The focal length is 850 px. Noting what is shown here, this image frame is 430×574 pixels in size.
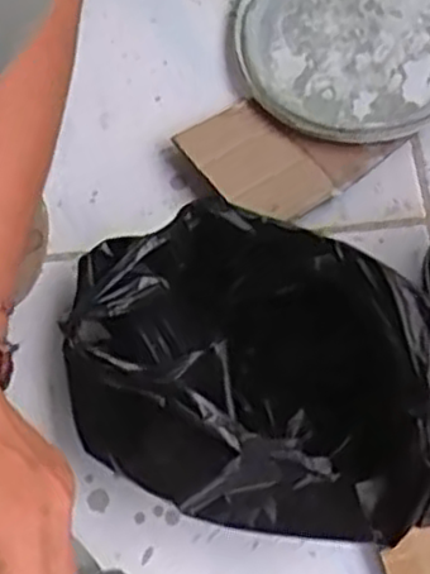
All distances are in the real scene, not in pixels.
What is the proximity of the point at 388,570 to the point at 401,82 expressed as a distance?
30.6 centimetres

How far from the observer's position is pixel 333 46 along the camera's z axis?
578mm

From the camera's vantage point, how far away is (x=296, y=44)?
0.586 metres

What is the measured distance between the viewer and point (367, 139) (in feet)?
1.800

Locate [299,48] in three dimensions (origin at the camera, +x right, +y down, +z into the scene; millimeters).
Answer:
(60, -169, 584)

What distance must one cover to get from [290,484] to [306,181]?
0.674 feet

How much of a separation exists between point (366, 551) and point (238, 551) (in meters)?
0.071

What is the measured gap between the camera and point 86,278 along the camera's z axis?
1.676 feet

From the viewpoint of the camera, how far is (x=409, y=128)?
0.545 meters

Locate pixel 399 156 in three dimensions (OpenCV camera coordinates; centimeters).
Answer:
(12.5, -8.9, 56.2)

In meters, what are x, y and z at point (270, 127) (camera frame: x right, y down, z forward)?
(0.037, -0.109, 0.564)

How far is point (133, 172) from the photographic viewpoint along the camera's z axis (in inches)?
22.36

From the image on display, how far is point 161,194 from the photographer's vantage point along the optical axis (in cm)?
56.2

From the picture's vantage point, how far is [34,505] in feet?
1.098

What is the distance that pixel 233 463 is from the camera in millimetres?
411
